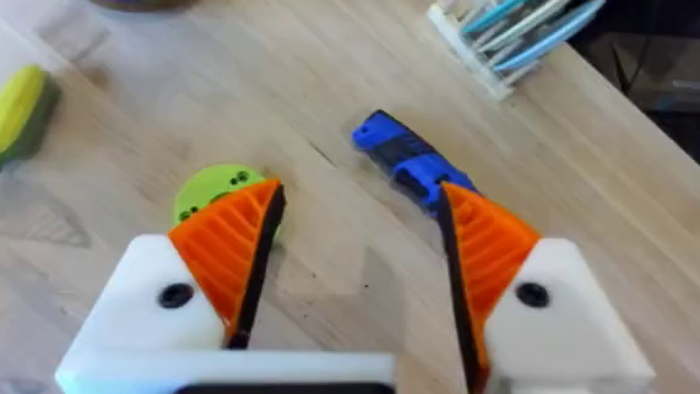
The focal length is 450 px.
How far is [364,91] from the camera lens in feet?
1.49

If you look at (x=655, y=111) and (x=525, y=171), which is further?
(x=655, y=111)

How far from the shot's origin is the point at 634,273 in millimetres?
492

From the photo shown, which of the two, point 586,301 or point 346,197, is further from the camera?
point 346,197

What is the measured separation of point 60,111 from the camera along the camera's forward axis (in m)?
0.38

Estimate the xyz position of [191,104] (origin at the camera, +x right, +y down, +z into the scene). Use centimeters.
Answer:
(-14.4, -8.4, 40.5)

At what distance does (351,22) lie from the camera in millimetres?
467

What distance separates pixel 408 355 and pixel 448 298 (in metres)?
0.07

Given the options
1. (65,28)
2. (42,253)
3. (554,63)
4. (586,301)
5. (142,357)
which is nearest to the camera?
(142,357)

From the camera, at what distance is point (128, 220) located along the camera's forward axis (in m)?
0.37

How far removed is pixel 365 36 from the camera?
468 millimetres

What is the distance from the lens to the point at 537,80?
514mm

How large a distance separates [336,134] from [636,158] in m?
0.36

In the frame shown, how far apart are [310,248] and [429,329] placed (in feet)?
0.44

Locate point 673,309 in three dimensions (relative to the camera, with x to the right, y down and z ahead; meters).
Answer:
(0.353, 0.123, 0.495)

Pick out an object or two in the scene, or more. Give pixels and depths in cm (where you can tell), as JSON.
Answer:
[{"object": "disc", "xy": [212, 194]}, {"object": "screwdriver", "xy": [403, 157], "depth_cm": 40.9}, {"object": "vegetable", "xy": [11, 118], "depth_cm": 33.6}]

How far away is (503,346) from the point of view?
125 mm

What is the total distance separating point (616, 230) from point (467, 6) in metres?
0.30
